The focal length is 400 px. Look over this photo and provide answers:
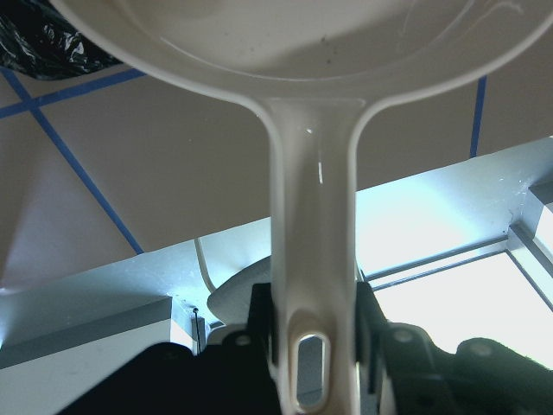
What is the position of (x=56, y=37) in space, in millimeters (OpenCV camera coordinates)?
(-152, -113, 269)

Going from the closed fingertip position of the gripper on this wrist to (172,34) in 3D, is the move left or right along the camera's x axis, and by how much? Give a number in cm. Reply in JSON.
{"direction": "left", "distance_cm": 6.3}

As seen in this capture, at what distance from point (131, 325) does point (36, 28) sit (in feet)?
5.597

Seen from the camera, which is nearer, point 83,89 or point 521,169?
point 83,89

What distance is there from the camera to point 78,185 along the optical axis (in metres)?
0.466

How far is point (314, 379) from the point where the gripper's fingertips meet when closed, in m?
0.030

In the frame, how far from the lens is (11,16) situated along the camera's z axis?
0.258 metres

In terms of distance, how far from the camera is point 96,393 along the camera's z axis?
0.090 metres

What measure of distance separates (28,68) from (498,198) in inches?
77.56

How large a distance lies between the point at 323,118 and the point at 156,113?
1.076ft

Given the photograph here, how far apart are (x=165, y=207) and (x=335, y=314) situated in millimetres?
408

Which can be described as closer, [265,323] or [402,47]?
[265,323]

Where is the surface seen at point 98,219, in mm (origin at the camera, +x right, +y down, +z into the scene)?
(-230, 15, 504)

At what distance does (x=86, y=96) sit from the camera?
15.73 inches

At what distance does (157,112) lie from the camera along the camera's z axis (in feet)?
1.396

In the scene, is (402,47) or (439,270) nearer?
(402,47)

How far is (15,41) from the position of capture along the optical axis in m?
0.266

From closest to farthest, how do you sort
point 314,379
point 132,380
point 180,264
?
point 132,380, point 314,379, point 180,264

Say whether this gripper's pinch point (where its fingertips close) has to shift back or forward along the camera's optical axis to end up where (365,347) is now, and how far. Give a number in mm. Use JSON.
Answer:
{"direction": "back", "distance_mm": 30}

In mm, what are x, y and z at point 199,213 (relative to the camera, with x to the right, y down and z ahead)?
(-110, 9, 528)

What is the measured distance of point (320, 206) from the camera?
5.56 inches

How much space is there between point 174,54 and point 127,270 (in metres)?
1.592

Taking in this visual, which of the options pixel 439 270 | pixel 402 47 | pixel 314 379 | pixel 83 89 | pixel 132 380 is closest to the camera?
pixel 132 380

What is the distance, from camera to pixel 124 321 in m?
1.785

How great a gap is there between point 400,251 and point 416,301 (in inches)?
12.55

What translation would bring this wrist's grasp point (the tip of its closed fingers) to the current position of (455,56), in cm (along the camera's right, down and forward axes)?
(6.1, -10.2, 1.2)

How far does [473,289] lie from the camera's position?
6.918 feet
